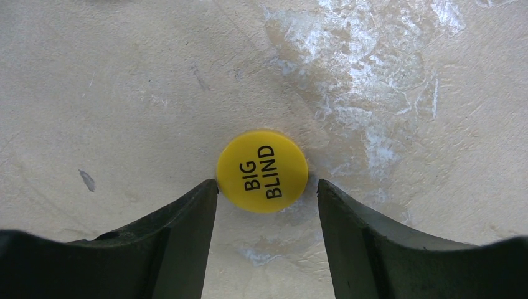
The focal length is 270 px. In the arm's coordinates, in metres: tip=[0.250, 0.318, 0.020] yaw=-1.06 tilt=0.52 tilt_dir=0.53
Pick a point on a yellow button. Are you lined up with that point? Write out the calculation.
Yellow button: at (263, 165)
Where the gripper would land: (265, 197)
Offset right in the image ≈ -0.001 m
Offset up in the image ≈ 0.020 m
Image right, in the arm's axes = (cos(yaw), sin(yaw)) = (cos(-1.06), sin(-1.06)) = (0.489, -0.872)
Image up, in the arm's axes = (-sin(yaw), cos(yaw)) = (0.872, 0.489)
Move = offset right × image right + offset up × image up = -0.001 × (0.489, -0.872) + 0.020 × (0.872, 0.489) = (0.017, 0.011) m
Goal = tip + move = (0.250, 0.318) + (0.017, 0.011) = (0.267, 0.329) m
Distance to move = √(0.017² + 0.011²) = 0.02025 m
Lined up (within 0.02 m)? 0.02025 ≥ 0.02, so no
